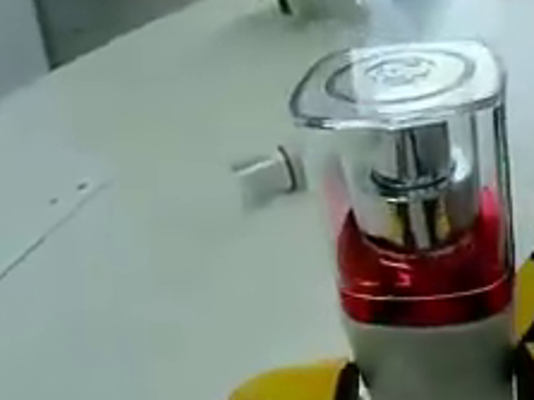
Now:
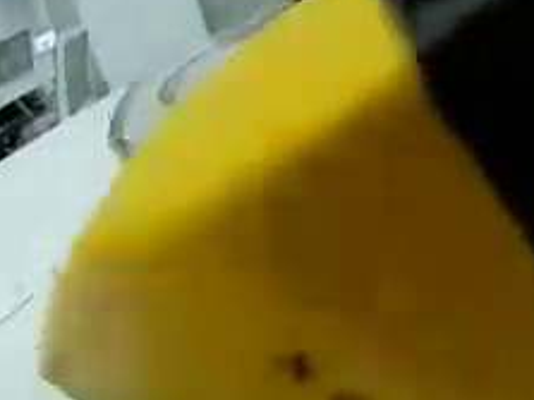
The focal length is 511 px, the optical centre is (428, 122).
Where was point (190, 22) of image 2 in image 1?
[31, 45]
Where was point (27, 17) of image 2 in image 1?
out of view
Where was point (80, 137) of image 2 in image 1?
out of view
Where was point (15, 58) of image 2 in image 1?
out of view
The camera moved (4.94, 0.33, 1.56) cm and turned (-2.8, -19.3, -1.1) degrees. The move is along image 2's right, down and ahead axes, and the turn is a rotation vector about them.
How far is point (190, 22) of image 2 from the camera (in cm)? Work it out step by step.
Same point in image 1: (31, 45)
Lens distortion: too large to triangulate
Depth ≈ 270.4 cm
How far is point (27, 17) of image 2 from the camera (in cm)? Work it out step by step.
Same point in image 1: out of view, so can't triangulate
Depth ≈ 372.8 cm
